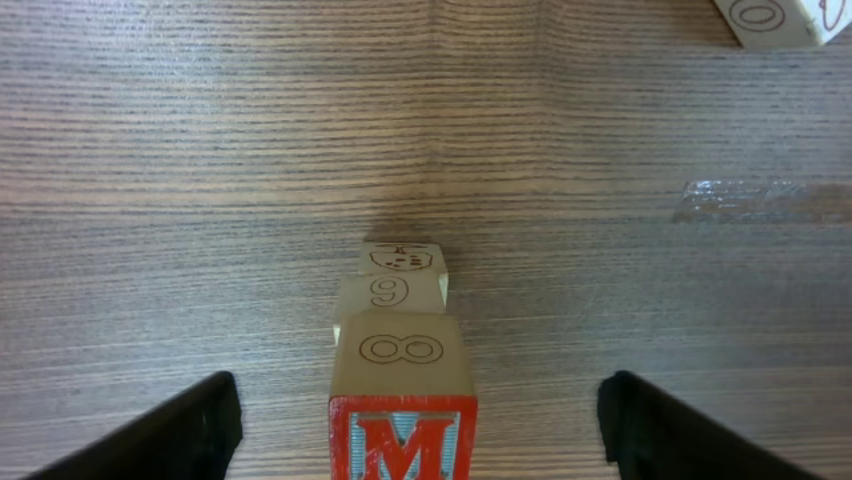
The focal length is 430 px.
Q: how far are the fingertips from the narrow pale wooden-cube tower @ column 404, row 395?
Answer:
0.3 inches
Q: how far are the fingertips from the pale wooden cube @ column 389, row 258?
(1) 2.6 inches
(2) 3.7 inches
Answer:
1
